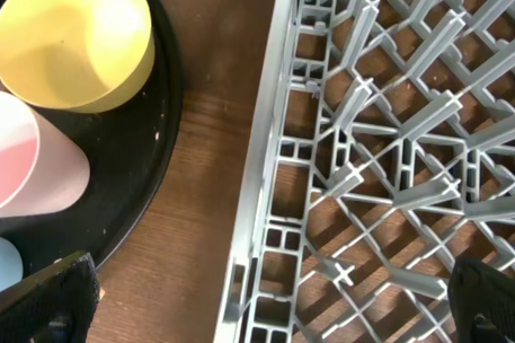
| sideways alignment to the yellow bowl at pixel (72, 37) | left 17.4 cm |
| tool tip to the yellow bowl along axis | 25.4 cm |
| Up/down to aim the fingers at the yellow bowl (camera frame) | up |
